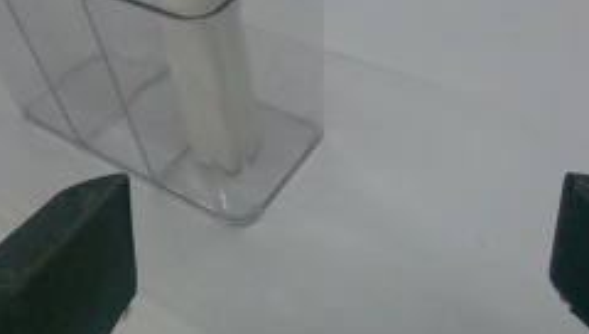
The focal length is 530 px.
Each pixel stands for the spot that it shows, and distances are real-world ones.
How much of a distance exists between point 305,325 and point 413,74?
12.9cm

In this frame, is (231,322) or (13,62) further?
(13,62)

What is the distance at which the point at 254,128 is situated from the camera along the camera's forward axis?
16.4 cm

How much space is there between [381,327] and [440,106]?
104 mm

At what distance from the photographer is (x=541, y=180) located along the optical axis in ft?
0.649

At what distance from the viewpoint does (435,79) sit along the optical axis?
23.8cm

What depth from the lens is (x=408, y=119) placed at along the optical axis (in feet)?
0.733

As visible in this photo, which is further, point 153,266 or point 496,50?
point 496,50

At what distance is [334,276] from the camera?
0.579ft

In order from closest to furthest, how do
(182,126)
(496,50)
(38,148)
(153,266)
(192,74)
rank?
1. (192,74)
2. (182,126)
3. (153,266)
4. (38,148)
5. (496,50)

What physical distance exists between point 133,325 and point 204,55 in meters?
0.090

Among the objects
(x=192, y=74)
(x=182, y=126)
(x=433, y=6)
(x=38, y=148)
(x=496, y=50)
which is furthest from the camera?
(x=433, y=6)

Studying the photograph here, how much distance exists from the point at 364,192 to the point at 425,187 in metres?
0.023

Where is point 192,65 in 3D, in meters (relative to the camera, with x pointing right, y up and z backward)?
(-0.026, 0.026, -0.137)

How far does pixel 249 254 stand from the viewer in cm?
18.4

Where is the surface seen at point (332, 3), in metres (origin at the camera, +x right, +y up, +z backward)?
(0.020, 0.086, -0.283)

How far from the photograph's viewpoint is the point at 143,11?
0.419 ft

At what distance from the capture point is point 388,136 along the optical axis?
0.218 metres

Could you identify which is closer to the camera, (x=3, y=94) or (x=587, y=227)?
(x=587, y=227)

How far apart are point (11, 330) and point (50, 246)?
0.038 ft

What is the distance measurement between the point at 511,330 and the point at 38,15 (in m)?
0.171

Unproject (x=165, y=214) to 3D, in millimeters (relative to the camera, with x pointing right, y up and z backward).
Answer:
(-48, -18, -197)

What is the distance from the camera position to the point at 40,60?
0.179 metres
